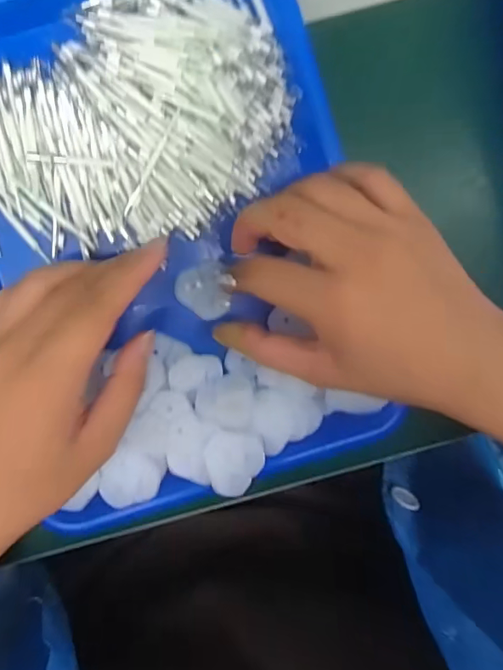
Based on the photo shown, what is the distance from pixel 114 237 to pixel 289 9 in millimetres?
179

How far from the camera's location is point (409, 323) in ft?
0.805

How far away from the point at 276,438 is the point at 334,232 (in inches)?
5.35

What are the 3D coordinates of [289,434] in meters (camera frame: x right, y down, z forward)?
(0.020, 0.057, 0.314)

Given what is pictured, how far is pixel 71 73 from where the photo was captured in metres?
0.254

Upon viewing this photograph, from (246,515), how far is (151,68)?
1.133 feet

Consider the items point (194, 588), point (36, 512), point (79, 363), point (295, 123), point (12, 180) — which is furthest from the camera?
point (194, 588)

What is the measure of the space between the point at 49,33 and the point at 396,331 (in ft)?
0.880

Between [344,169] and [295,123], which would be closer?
[344,169]

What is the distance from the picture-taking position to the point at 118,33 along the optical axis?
0.252 metres

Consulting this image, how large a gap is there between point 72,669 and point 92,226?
0.251m

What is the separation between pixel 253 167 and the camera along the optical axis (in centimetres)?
28.8

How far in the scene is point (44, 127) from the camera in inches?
10.06

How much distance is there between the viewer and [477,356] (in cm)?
25.9

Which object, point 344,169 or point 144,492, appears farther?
point 144,492

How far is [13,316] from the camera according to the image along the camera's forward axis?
22.8 centimetres

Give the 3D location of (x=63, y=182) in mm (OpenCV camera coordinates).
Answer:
(-118, -96, 271)

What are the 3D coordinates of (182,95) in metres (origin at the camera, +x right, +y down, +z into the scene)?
(-0.042, -0.150, 0.273)

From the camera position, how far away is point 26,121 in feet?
0.829

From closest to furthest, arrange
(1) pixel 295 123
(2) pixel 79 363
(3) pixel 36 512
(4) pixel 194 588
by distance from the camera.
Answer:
1. (2) pixel 79 363
2. (3) pixel 36 512
3. (1) pixel 295 123
4. (4) pixel 194 588

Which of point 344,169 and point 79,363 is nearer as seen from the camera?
point 79,363

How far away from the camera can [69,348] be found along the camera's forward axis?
0.685 feet

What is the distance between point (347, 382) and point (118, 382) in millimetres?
117
